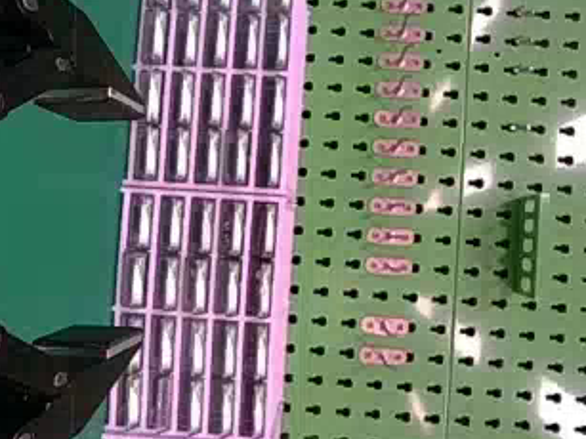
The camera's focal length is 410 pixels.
- Distance of the spot at [273, 54] relative to the spot at [153, 252]?
A) 34.6 inches B) 12.3 inches C) 58.0 inches D) 20.6 inches
- B
- How far away does the spot at [153, 252] sit from the point where this was shot?
A) 11.4 inches B) 22.0 inches C) 5.9 inches D) 3.0 inches
- B
- Estimate how far from the lens the spot at [273, 54] is.
A) 22.2 inches B) 44.6 inches
- A
- closer one? the spot at [52, 151] / the spot at [539, 170]
A) the spot at [52, 151] B) the spot at [539, 170]
- A
- Which is closer to the camera if you compare the spot at [304, 180] and the spot at [149, 296]?
A) the spot at [149, 296] B) the spot at [304, 180]
- A
- Give the depth of the spot at [392, 180] relative to the camera.
A) 27.0 inches B) 52.9 inches C) 7.0 inches D) 13.8 inches
- A
- what's the real distance the spot at [149, 296] to the spot at [304, 180]
A) 7.4 inches B) 12.0 inches C) 19.2 inches
- B
